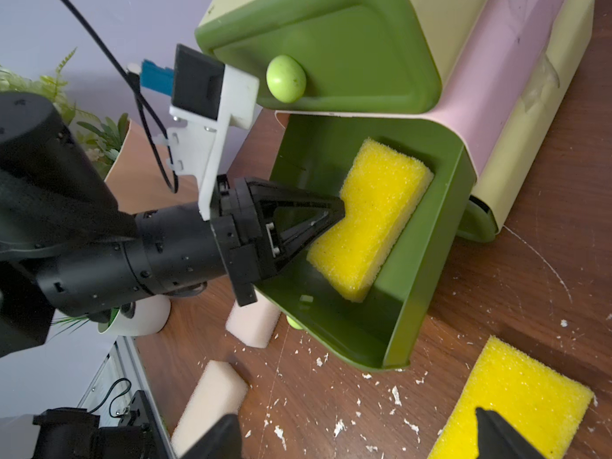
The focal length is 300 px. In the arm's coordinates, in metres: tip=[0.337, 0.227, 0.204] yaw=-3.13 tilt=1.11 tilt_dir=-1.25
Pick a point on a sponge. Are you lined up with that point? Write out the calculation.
Sponge: at (374, 212)
Where the gripper would land if it went straight down: (477, 447)
Gap right in the image ≈ -0.026 m
Gap up in the image ≈ 0.157 m
Image right, in the arm's axes = (cos(yaw), sin(yaw)) = (cos(-3.13), sin(-3.13)) = (-1.000, -0.012)
Image up, in the arm's axes = (-sin(yaw), cos(yaw)) = (0.012, -1.000)
Move = gap right · image right + gap up · image up = -0.026 · (-1.000, -0.012) + 0.157 · (0.012, -1.000) = (0.028, -0.157) m
Target = tip + move = (0.337, 0.227) + (0.028, -0.157) = (0.365, 0.070) m
Distance to move = √(0.028² + (-0.157)²) = 0.159 m
Lined up (within 0.02 m)? 0.159 ≥ 0.02, so no
